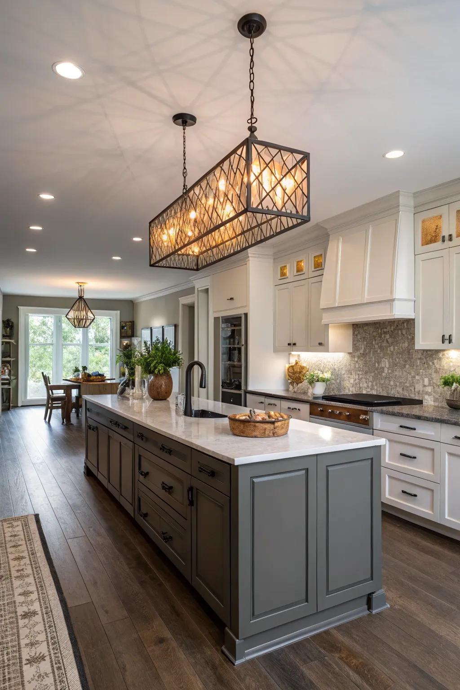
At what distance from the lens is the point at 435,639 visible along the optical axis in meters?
2.09

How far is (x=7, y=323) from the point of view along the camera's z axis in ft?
34.7

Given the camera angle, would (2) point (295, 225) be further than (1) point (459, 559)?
No

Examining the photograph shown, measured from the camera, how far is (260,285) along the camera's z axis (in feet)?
18.9

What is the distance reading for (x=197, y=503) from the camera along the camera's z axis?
2.30 meters

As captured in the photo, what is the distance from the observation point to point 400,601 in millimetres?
2422

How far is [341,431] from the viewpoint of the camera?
2598 mm

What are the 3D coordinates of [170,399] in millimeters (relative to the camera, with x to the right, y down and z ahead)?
(-584, 539, 4387)

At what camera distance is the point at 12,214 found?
14.5ft

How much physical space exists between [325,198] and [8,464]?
4.65 meters

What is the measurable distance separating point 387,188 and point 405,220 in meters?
0.33

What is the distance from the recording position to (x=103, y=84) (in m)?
2.27

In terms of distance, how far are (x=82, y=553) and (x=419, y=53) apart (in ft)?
11.4

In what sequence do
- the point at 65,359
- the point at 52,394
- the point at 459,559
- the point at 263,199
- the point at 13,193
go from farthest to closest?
the point at 65,359 > the point at 52,394 > the point at 13,193 > the point at 459,559 > the point at 263,199

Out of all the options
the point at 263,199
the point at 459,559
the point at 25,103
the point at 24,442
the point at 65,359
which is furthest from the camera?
the point at 65,359

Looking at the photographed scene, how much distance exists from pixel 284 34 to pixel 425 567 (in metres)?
3.07

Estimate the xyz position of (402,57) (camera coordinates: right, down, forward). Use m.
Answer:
(0.81, -1.34, 2.08)

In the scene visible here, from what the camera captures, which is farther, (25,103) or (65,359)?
(65,359)

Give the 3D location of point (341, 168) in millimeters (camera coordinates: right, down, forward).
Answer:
(843, -1332, 3354)

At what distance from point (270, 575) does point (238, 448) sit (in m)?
0.58

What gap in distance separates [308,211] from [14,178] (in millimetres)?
2672

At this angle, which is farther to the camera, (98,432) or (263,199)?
(98,432)

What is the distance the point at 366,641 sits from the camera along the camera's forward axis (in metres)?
2.07
